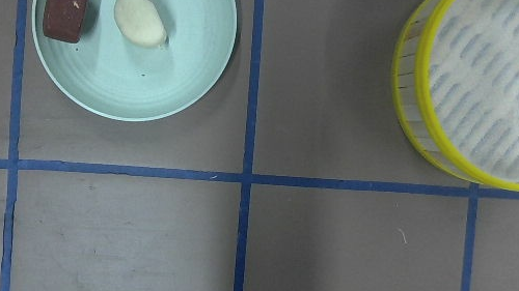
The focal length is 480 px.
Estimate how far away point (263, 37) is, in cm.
49.8
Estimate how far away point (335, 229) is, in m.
0.504
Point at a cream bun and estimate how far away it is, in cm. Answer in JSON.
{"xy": [140, 15], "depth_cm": 45.2}
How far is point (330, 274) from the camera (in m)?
0.505
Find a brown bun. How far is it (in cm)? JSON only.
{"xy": [67, 7], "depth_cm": 44.9}
